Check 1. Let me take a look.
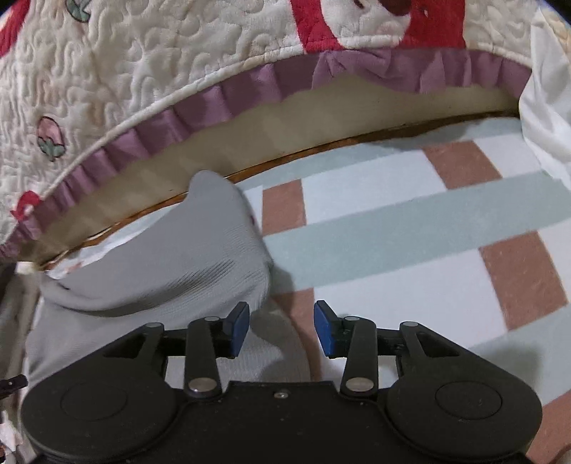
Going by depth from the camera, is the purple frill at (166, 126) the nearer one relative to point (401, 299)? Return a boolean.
False
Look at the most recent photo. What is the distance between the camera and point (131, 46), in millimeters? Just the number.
173
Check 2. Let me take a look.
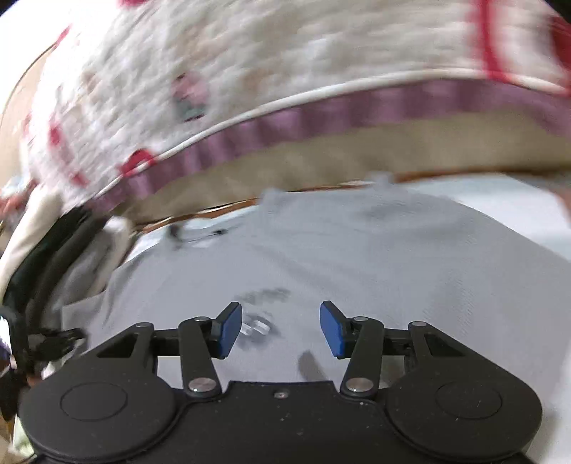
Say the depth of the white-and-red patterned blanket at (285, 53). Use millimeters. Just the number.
230
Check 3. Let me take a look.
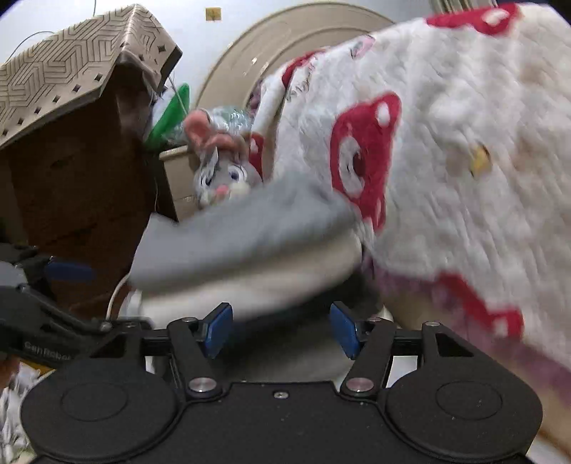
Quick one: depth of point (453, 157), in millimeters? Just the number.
274
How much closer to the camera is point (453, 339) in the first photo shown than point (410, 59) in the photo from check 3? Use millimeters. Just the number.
149
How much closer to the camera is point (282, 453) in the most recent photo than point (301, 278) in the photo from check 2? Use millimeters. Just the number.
237
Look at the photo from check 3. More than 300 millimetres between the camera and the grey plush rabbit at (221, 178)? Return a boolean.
True
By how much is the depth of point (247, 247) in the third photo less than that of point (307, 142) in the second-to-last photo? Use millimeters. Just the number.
45
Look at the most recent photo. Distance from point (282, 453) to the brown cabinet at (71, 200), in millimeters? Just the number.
661
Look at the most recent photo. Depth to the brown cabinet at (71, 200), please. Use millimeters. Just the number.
468
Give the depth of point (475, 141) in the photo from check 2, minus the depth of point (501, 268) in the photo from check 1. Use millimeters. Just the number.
80
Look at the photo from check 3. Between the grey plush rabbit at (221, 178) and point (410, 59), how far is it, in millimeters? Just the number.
537
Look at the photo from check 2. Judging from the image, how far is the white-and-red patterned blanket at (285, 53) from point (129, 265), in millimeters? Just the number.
481
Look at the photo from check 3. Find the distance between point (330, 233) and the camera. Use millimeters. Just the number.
299
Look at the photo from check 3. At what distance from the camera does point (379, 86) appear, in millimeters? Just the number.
367
